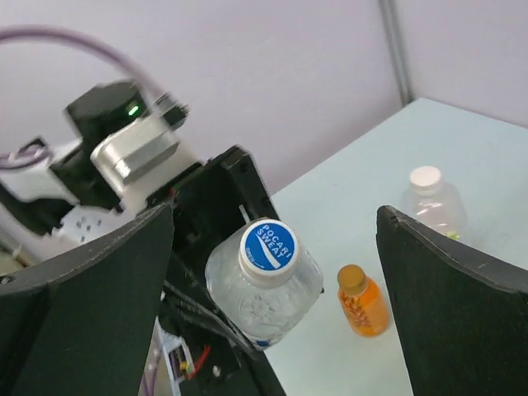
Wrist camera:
If the robot turns its camera a little to the left, does the white cap at (425, 178) move toward the middle of the view?
1: no
2: yes
1
Sideways bump of the white cap at (425, 178) with the gripper: leading edge is left or right, camera view?
1: right
2: left
1
